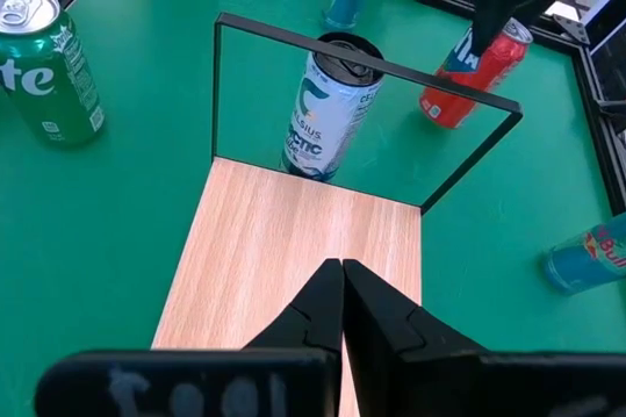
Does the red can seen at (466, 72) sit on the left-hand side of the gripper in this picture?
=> No.
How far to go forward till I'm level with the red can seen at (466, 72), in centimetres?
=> 35
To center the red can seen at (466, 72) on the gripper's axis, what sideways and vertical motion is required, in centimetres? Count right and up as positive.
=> 17, 5
